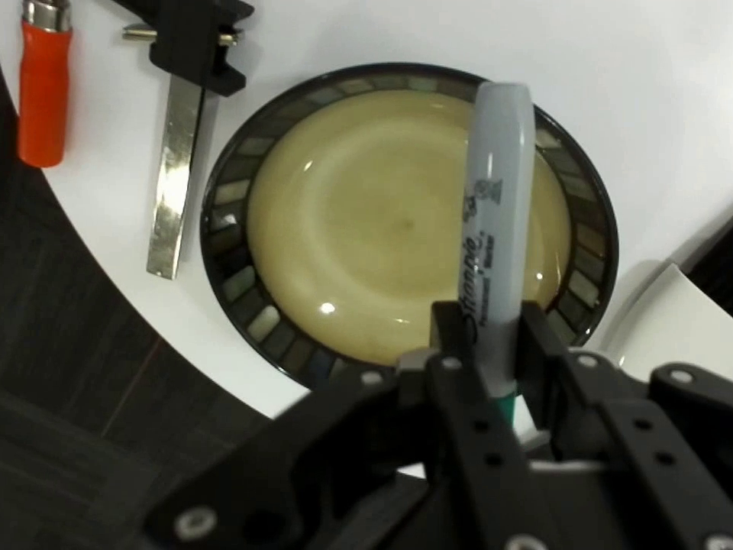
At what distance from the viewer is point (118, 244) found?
360 millimetres

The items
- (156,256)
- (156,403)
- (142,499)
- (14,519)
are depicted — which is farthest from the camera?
(14,519)

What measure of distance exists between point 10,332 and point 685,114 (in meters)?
1.72

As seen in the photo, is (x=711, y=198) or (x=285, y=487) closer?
(x=285, y=487)

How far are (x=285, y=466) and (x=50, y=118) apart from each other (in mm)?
286

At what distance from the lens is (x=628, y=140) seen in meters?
0.28

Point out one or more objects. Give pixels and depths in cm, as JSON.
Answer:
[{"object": "bowl", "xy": [363, 222], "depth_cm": 31.1}, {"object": "pen", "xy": [501, 198], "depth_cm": 14.4}]

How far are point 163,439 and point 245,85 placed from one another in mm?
1656

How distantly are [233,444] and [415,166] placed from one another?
62.34 inches

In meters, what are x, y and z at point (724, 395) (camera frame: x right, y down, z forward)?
(0.072, 0.024, 0.111)

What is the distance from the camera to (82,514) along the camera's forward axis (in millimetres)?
2024

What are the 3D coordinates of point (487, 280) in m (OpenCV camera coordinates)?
(0.033, 0.002, 0.149)

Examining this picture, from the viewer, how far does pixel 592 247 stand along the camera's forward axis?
26.8 cm

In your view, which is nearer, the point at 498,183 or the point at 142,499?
the point at 498,183

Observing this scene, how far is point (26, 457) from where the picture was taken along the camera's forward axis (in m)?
1.87

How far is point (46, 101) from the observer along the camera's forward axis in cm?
29.8

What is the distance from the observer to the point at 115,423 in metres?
1.71

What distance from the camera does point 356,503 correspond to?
115 mm
